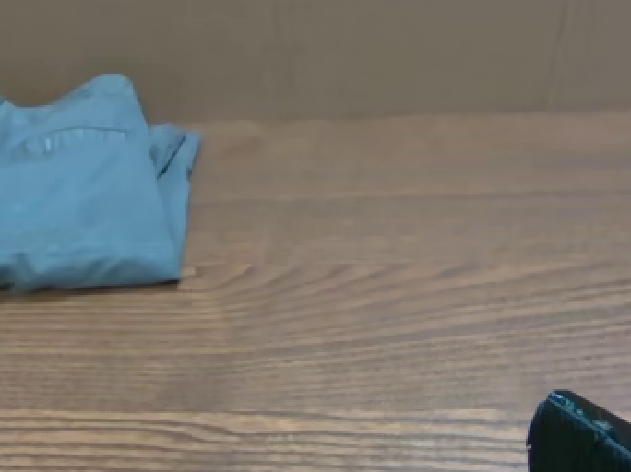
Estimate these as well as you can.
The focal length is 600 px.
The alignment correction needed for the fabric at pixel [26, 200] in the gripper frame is 165mm to the left and 118mm down.
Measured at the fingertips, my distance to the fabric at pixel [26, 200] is 380mm.
